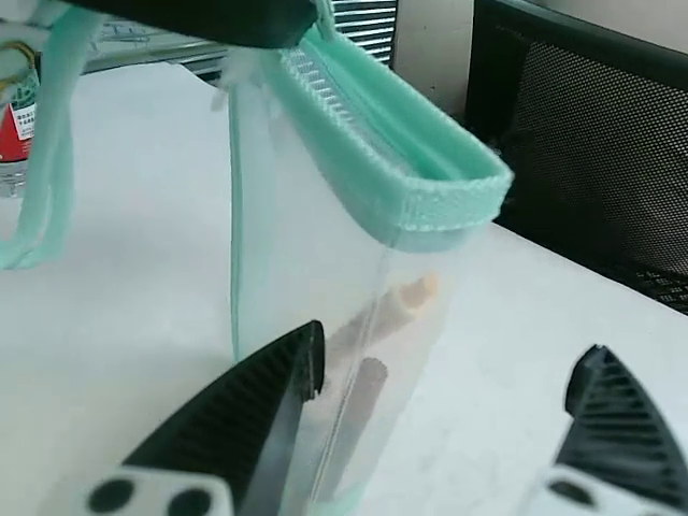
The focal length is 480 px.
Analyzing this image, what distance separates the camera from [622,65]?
18.72 inches

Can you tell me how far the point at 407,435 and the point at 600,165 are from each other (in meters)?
0.422

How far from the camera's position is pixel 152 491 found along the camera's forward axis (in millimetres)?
74

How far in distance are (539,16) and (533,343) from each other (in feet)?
1.172

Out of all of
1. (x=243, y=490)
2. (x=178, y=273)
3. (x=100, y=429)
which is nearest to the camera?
(x=243, y=490)

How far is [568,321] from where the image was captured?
1.276 ft

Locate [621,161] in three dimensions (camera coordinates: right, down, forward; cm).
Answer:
(29.3, -10.7, 53.8)

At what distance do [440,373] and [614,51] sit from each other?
1.217 feet

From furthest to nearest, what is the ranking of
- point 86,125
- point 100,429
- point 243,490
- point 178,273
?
1. point 86,125
2. point 178,273
3. point 100,429
4. point 243,490

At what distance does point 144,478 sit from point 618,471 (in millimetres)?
76

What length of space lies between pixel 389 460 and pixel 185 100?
1.636 feet

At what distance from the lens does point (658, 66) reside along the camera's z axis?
45.4cm

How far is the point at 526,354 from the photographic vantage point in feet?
1.162

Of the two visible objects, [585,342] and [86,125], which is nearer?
[585,342]

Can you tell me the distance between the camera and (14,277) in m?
0.336

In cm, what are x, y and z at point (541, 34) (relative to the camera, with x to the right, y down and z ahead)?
(19.7, -23.8, 51.8)

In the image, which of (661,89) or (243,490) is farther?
(661,89)

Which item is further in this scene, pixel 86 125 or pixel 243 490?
pixel 86 125

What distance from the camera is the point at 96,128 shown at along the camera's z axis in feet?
1.676

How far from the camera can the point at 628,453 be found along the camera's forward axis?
8.3 cm

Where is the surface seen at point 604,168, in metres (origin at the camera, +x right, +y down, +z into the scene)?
(0.283, -0.103, 0.554)

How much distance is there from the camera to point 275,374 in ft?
0.356

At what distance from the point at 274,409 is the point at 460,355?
26.4 centimetres
